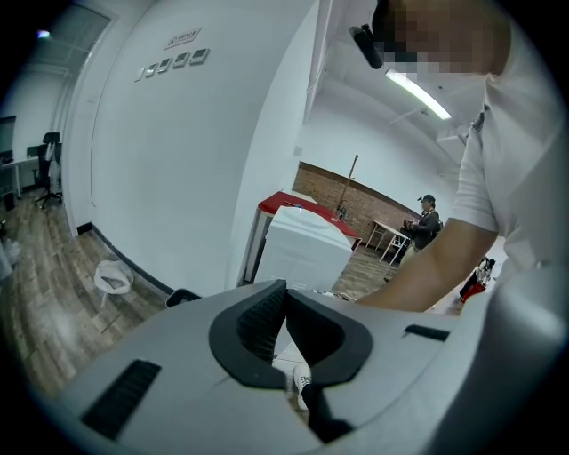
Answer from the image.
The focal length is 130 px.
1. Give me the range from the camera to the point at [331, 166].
It's 2.671 metres away.
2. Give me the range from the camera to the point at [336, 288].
It's 1.766 metres away.
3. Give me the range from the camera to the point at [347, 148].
It's 2.506 metres away.
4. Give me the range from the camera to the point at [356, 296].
It's 1.698 metres away.
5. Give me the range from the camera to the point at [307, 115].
It's 1.924 metres away.
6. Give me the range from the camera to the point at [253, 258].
It's 1.115 metres away.
